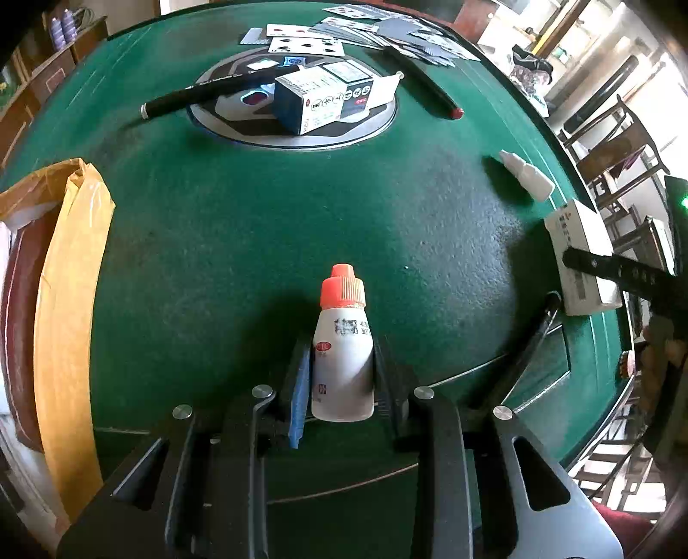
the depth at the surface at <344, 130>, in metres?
About 0.179 metres.
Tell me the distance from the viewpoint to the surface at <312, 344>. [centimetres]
About 11.3 centimetres.
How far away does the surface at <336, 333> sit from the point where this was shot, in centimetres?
About 10.6 centimetres.
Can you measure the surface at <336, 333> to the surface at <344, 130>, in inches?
About 6.1 inches.
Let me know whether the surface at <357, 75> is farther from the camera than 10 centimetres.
Yep.
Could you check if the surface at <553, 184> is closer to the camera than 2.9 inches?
Nope.
